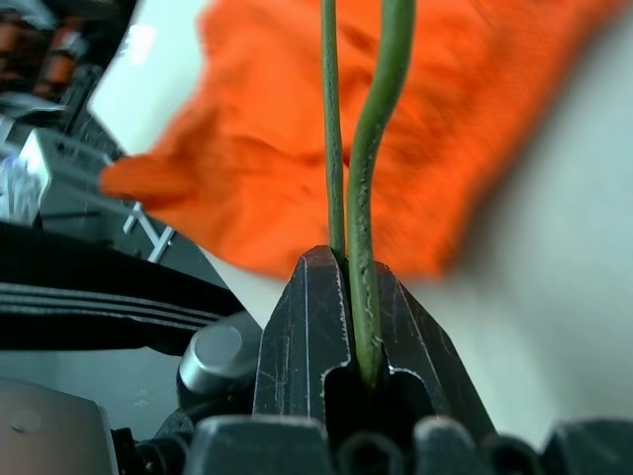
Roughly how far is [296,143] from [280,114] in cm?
3.6

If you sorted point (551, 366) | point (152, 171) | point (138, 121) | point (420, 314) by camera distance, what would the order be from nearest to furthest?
point (420, 314) → point (551, 366) → point (152, 171) → point (138, 121)

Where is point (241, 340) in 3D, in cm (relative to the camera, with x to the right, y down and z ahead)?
(-8.2, 12.3, 45.7)

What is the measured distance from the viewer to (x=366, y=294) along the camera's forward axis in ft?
0.216

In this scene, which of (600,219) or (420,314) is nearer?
(420,314)

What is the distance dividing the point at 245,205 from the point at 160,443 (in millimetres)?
232

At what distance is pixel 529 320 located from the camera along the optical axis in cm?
15.8

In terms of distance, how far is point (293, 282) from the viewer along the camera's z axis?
0.237 ft

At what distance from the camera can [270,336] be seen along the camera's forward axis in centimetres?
6.5

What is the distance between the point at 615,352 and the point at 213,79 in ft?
1.124

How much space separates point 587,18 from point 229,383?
431 mm

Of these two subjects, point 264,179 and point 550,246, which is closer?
point 550,246

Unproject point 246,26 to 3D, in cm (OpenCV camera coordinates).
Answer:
(-5.5, -17.8, 33.1)

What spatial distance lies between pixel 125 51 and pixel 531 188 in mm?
651

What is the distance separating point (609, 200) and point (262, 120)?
0.216 m

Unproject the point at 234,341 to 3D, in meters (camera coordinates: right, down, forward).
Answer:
(-0.090, 0.124, 0.458)

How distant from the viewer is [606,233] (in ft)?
0.490

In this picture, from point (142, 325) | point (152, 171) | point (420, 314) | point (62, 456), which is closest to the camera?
point (420, 314)

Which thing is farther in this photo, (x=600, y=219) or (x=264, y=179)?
(x=264, y=179)

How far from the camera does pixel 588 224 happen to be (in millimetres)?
154

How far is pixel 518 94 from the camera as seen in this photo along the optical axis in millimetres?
168

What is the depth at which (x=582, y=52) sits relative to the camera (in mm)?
169

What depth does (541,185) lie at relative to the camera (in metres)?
0.167
